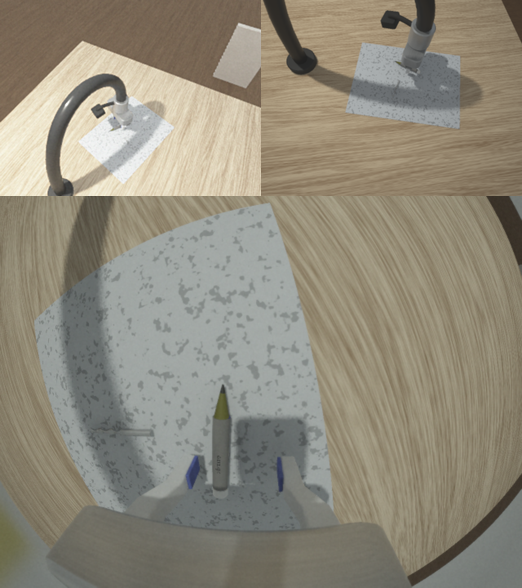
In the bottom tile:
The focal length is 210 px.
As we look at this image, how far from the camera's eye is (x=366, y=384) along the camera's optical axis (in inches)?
5.60

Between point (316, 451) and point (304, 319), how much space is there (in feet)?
0.31

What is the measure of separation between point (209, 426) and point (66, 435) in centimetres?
16.9

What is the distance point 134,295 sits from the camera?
126 millimetres

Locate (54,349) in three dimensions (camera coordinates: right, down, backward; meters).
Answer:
(-0.200, -0.041, -0.134)

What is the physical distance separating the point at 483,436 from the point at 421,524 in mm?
137

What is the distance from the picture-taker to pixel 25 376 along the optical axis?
0.464 feet

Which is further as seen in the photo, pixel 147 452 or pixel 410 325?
pixel 147 452

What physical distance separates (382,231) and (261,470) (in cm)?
21.2

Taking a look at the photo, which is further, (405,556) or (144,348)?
(405,556)

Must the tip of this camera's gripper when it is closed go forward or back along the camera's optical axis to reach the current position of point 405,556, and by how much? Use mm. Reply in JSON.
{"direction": "forward", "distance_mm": 61}

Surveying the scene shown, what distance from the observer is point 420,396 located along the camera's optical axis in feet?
0.47

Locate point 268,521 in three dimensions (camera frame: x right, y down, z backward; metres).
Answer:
(0.007, 0.118, -0.171)

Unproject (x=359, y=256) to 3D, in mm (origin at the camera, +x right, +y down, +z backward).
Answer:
(71, -98, -120)

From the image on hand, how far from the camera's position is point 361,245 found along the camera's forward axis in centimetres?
11.8

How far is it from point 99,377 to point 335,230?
216mm

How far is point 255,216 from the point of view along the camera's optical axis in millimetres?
114

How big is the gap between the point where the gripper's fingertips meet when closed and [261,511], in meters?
0.06

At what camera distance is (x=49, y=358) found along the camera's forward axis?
5.36 inches

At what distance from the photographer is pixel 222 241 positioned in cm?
11.9

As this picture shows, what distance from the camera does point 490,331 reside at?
0.13 m

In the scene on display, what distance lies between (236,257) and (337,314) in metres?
0.08

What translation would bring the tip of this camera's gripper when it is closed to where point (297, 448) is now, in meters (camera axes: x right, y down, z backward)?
(0.043, -0.007, -0.012)

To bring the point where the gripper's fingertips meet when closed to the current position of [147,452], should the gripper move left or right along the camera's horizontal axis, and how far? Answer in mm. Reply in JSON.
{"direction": "left", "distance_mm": 77}
